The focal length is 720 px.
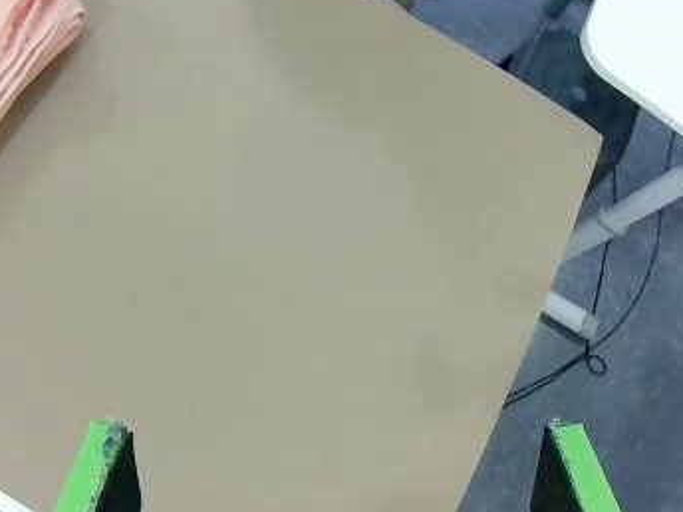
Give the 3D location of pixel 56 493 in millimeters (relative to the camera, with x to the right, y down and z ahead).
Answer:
(-230, 194, 532)

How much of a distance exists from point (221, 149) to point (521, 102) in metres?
0.32

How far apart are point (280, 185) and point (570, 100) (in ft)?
2.86

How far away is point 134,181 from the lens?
61.5 cm

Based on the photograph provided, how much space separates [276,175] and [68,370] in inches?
9.91

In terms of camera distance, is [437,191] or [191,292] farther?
[437,191]

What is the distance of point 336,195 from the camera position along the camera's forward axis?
655 millimetres

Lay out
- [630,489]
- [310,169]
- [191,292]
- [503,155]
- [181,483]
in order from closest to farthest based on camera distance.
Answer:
[181,483] → [191,292] → [310,169] → [503,155] → [630,489]

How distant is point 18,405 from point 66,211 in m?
0.17

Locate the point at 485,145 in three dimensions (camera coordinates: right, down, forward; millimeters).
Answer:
(144, -110, 706)

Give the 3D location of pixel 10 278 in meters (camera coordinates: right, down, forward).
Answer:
(-0.280, 0.020, 0.568)

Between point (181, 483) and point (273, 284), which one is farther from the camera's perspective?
point (273, 284)

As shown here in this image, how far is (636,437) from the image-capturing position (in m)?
1.58

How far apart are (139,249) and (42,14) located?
231 mm

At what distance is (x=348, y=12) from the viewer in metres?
0.71

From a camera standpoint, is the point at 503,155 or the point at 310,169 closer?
the point at 310,169

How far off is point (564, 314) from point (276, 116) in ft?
3.65

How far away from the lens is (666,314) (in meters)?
1.69

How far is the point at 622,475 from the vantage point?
61.15 inches

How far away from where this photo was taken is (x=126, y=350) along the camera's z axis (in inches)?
22.69

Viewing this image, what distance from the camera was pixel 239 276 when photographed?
615 millimetres

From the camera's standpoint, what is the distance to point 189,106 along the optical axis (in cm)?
64.6

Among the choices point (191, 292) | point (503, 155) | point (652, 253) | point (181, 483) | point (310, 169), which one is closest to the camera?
point (181, 483)
